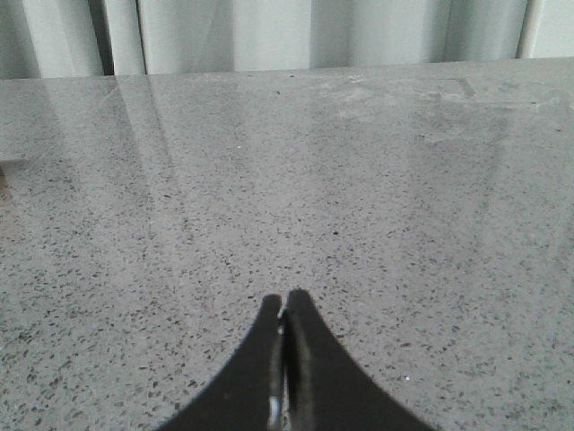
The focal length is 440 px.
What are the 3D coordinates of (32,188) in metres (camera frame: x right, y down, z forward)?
(-0.187, -0.013, 0.332)

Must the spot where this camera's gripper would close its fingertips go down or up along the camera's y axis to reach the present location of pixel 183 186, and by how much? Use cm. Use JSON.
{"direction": "up", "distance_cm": 4.6}

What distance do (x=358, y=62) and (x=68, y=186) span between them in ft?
1.473

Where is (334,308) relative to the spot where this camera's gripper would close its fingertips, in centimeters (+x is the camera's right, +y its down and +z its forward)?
(2.1, 1.8, 9.6)

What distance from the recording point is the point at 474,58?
64.0 cm

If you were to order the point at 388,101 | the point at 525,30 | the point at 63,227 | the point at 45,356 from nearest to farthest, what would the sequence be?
the point at 45,356
the point at 63,227
the point at 388,101
the point at 525,30

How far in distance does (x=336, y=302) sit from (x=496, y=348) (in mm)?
71

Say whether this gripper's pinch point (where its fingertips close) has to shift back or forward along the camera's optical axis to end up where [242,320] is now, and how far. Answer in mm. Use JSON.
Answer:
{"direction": "forward", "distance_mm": 92}

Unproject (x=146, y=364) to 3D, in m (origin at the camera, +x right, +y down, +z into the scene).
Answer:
(-0.058, 0.067, 0.188)

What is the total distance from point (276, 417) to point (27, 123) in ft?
1.593

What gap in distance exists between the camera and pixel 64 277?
240mm

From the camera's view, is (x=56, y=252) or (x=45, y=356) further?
(x=56, y=252)

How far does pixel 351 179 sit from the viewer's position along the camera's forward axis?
329mm

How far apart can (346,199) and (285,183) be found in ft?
0.161

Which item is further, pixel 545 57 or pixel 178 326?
pixel 545 57

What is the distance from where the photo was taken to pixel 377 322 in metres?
0.204

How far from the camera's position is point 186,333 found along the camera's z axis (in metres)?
0.202

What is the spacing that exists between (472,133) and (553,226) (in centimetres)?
15.2

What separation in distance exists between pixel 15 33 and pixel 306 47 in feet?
1.350

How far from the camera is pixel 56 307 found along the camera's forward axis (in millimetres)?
220

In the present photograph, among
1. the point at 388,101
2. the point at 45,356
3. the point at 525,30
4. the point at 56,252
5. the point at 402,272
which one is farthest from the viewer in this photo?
the point at 525,30

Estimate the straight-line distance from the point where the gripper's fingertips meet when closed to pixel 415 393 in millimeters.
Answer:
84

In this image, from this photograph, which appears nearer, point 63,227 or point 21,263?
point 21,263

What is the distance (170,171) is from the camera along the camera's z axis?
351 mm

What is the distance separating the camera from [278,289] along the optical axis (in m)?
0.225

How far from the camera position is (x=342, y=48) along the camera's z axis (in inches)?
24.76

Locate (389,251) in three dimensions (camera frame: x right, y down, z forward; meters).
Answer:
(0.060, 0.026, 0.250)
